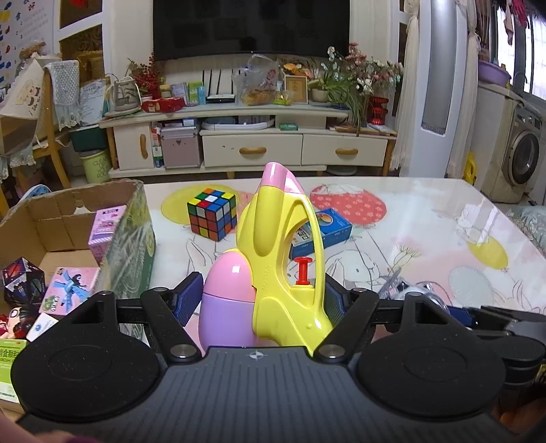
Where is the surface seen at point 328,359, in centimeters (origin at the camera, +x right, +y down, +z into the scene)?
(1.6, 3.5, 5.9)

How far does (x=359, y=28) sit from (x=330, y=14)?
234mm

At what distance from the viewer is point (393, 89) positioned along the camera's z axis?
133.3 centimetres

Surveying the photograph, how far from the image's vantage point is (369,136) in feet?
4.327

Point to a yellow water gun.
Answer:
[283,245]

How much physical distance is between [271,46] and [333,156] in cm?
75.8

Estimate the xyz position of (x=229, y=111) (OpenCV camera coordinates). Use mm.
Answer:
(-186, -583, 1192)

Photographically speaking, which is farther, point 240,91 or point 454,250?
point 240,91

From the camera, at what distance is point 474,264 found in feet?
1.022

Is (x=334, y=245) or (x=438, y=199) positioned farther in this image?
(x=438, y=199)

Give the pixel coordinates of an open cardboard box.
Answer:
(68, 222)

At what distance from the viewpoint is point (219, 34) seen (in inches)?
44.57

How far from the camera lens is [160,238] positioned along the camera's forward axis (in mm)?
350

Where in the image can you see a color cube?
(212, 215)

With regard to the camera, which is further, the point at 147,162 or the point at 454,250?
the point at 147,162

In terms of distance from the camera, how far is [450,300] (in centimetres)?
26.0

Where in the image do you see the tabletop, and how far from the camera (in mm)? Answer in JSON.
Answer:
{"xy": [427, 218], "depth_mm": 412}

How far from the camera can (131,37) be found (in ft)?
3.440

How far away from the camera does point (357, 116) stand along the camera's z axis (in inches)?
51.39

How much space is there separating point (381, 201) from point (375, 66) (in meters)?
1.307

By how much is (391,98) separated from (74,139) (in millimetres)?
1986
